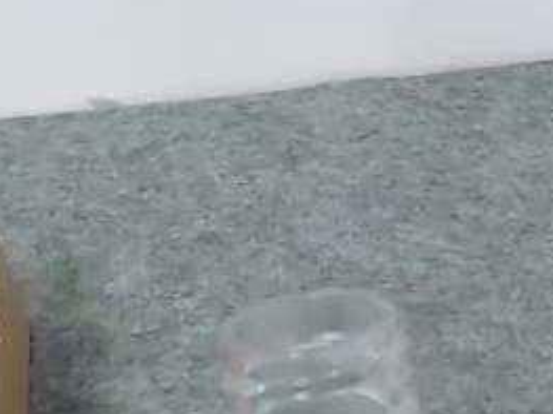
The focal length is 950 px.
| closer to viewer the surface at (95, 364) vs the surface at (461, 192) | the surface at (95, 364) |
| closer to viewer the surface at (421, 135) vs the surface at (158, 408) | the surface at (158, 408) |
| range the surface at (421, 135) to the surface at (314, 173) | 2.2 inches |
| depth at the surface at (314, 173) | 17.2 inches |
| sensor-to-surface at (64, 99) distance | 19.1 inches |
